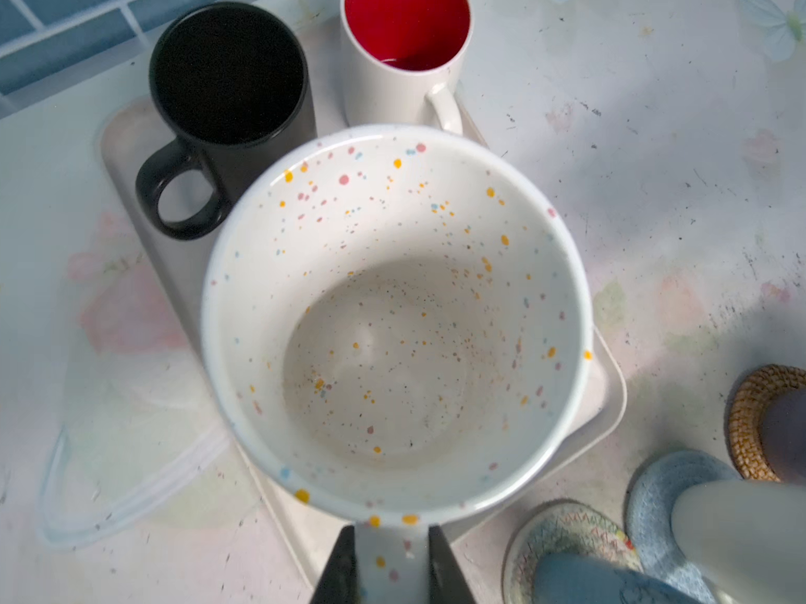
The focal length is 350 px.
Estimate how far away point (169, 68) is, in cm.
19.1
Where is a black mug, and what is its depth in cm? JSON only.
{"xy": [229, 65], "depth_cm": 21.5}
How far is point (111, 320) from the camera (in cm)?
26.0
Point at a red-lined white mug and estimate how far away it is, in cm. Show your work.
Position in the image: (413, 94)
Opposite edges: (342, 64), (462, 64)
Size in pixels = 462 − 342 = 120 px
True size ≈ 7.6 cm
Depth = focal length × true size ÷ size in pixels = 350 × 7.6 ÷ 120 = 22.2 cm
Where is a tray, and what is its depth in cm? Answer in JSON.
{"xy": [135, 133], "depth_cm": 27.9}
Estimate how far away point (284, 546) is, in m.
0.25
